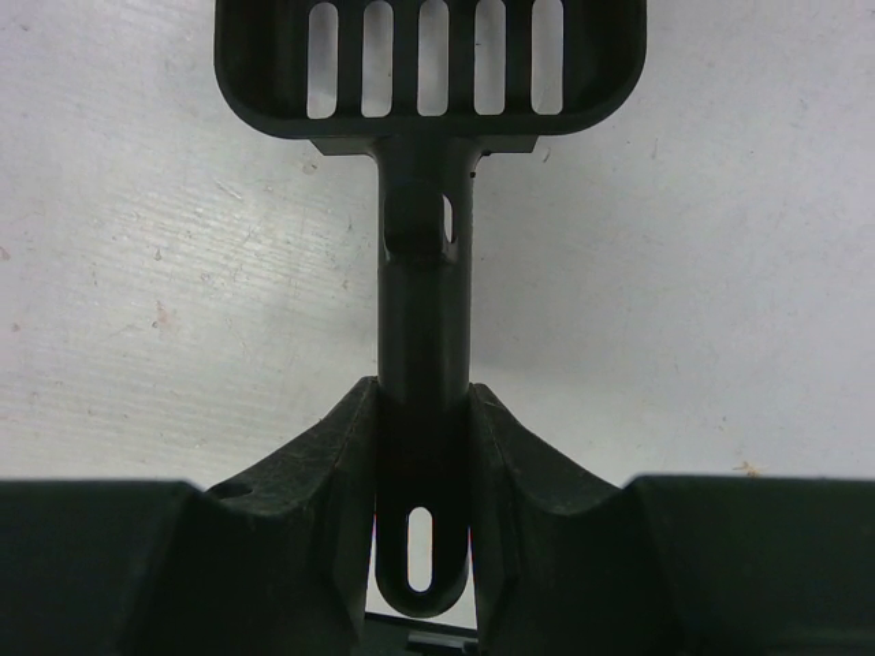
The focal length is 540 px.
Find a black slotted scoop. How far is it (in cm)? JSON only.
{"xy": [427, 156], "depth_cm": 12.3}
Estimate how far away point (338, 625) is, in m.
0.078
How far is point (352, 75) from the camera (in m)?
0.141
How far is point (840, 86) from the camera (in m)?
0.186
